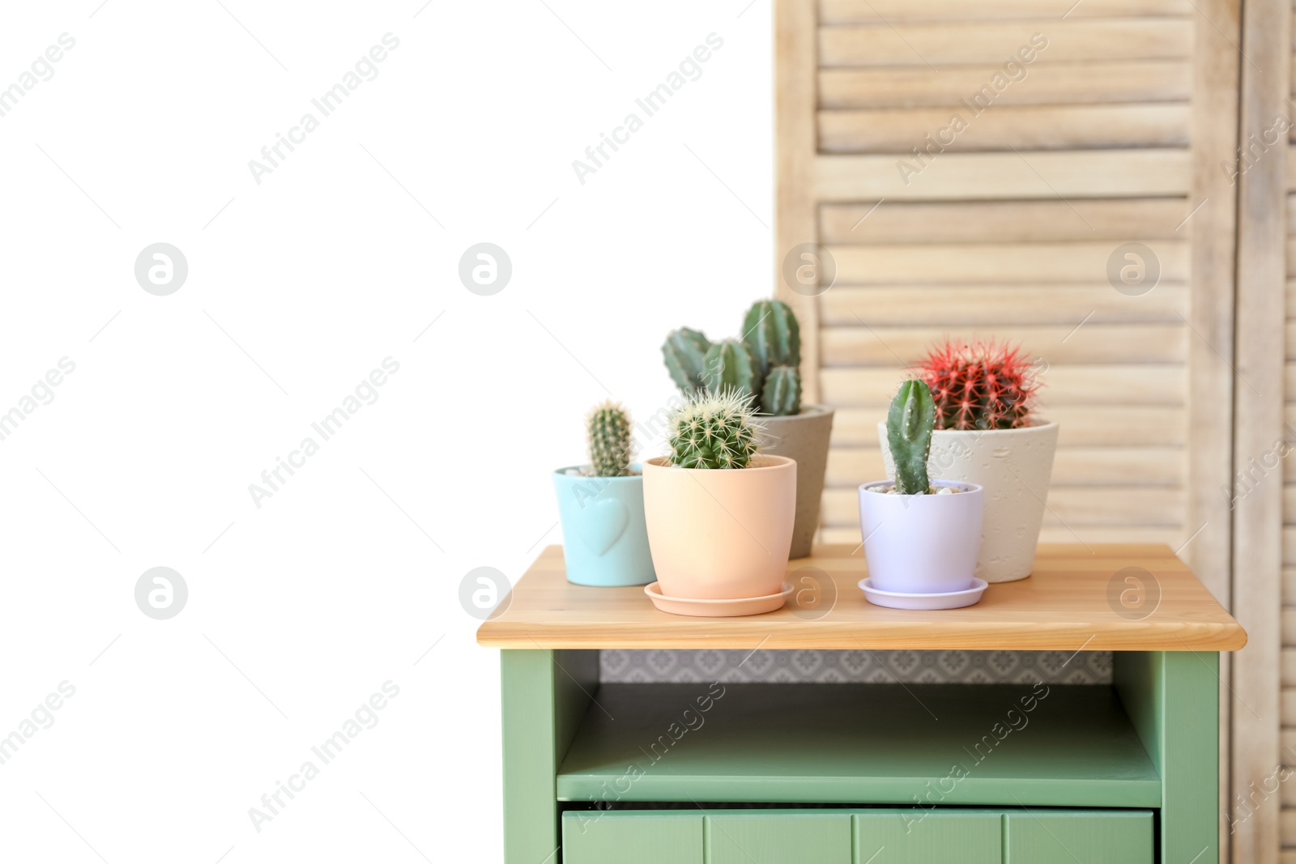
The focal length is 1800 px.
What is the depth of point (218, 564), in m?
1.541
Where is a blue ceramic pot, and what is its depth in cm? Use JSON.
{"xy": [604, 529], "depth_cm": 124.0}
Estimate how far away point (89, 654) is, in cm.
154.3
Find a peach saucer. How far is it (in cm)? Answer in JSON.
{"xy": [717, 604], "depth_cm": 115.4}
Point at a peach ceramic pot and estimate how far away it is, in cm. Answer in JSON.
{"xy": [721, 527], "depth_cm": 115.8}
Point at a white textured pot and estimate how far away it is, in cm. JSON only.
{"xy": [1002, 485], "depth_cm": 123.3}
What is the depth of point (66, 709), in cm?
154.3
